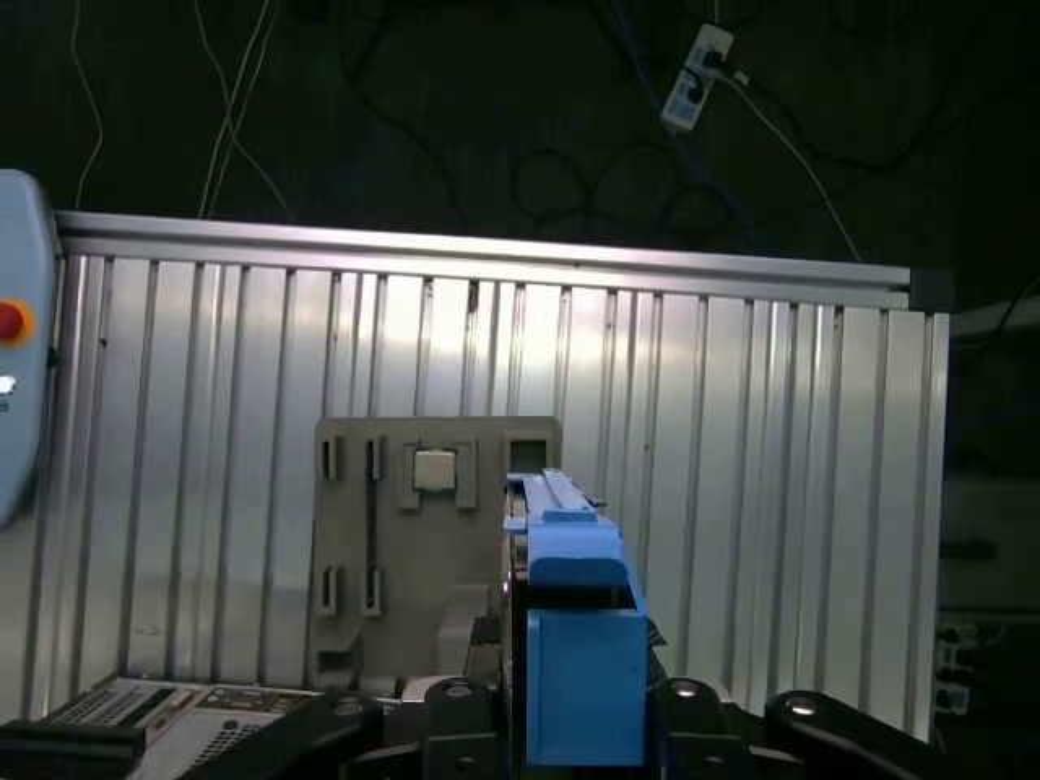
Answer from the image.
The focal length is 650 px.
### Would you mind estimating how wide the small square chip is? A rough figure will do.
3 cm.

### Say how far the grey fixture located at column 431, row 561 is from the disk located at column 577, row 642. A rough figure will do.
45 cm.

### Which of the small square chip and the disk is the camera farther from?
The small square chip.

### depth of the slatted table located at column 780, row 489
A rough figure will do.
55 cm.

